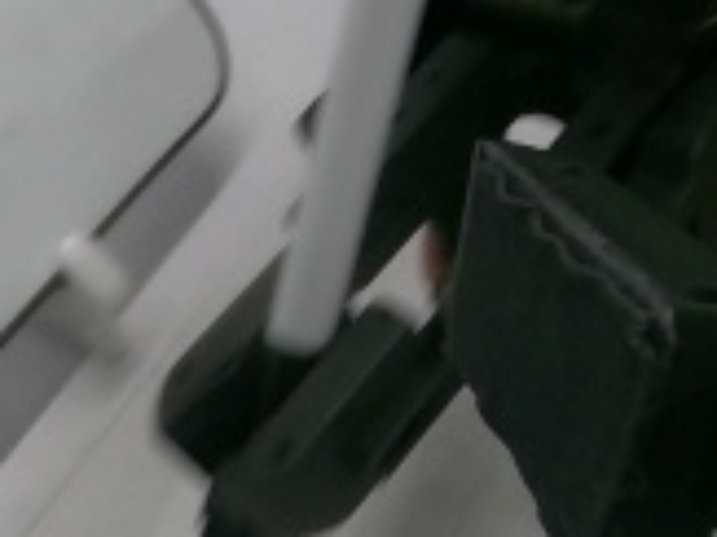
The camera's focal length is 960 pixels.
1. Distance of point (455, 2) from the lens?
19.1 centimetres
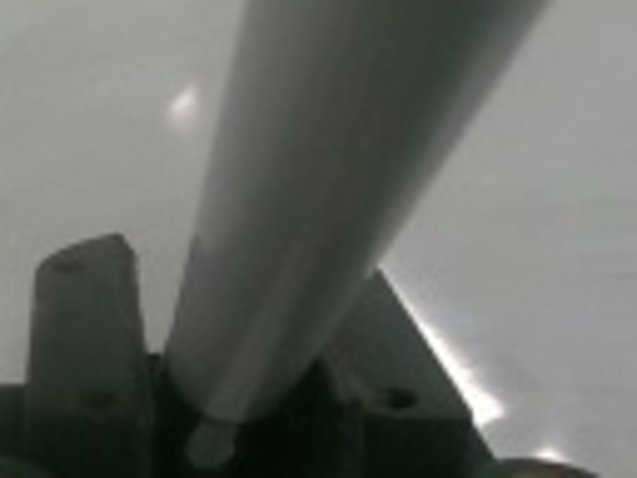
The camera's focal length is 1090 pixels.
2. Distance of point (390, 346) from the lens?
8.5 centimetres
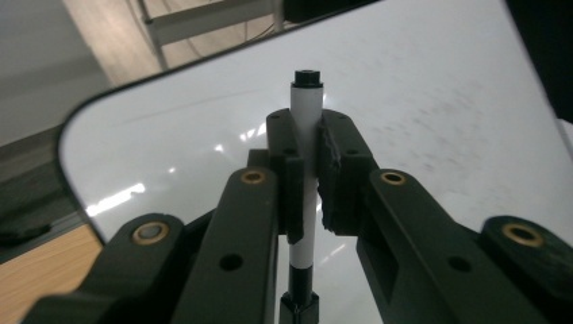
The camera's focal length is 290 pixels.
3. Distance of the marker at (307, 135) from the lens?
10.6 centimetres
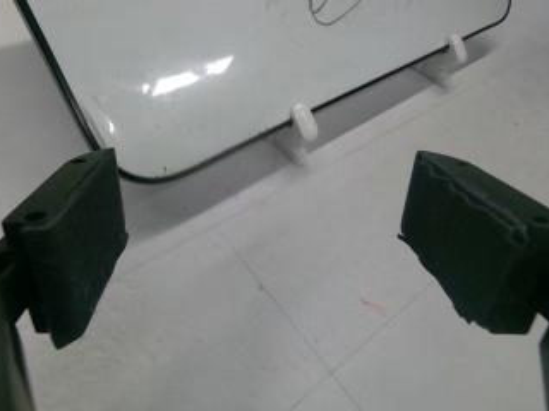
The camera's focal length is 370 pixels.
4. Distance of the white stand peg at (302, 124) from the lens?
21.6 centimetres
